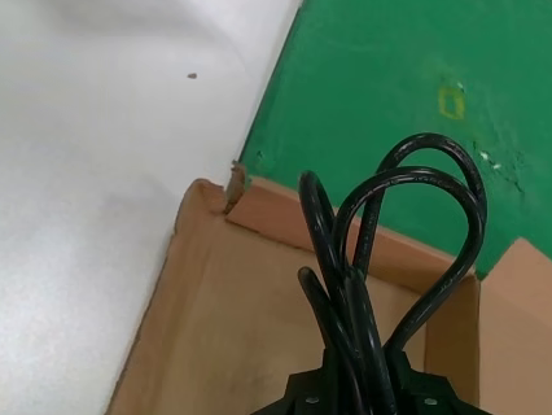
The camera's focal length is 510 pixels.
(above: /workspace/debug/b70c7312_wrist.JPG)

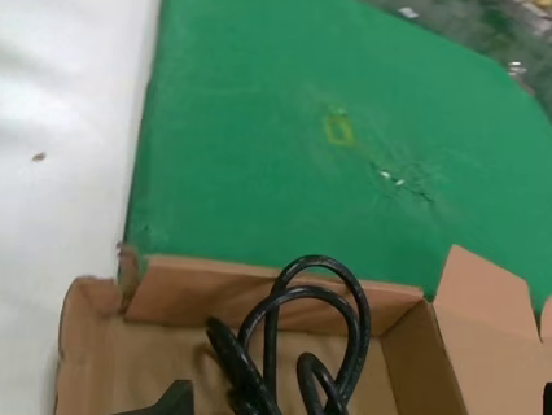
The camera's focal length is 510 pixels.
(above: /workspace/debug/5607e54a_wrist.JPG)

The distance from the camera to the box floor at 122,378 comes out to 26.2 cm.
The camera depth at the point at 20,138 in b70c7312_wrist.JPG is 33.1 cm.
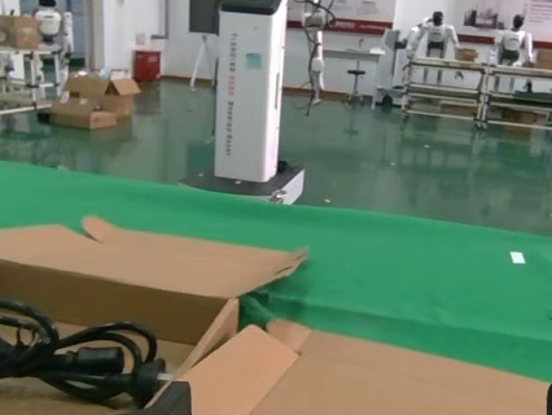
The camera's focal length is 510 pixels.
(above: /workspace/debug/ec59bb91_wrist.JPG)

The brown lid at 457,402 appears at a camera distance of 39.5 cm.
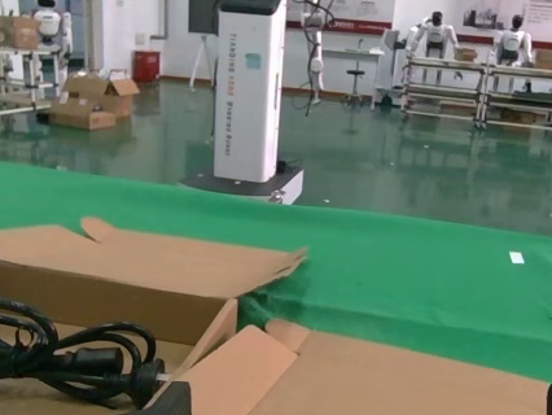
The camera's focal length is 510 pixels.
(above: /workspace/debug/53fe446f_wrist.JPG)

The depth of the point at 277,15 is 245.7 cm.
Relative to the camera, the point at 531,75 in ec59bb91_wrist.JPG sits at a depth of 507.4 cm.
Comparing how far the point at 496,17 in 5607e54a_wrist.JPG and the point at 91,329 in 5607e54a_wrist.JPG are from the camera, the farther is the point at 496,17 in 5607e54a_wrist.JPG.
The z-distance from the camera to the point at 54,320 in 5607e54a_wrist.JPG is 27.5 cm.
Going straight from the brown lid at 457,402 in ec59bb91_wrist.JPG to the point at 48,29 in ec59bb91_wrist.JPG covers 547.4 cm.
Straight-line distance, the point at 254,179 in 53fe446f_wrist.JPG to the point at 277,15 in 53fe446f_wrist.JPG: 83.5 cm.
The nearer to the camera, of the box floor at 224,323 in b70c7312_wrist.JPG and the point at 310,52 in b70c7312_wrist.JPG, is the box floor at 224,323 in b70c7312_wrist.JPG.
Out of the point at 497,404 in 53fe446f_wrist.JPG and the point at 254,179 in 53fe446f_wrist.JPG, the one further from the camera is the point at 254,179 in 53fe446f_wrist.JPG.
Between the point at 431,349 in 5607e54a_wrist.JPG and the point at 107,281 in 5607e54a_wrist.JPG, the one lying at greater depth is the point at 431,349 in 5607e54a_wrist.JPG.
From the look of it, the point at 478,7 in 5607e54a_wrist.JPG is 381.0 cm from the camera.
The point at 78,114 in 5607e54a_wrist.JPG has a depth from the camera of 36.4 cm.
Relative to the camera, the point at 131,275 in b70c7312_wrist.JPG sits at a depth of 32.1 cm.
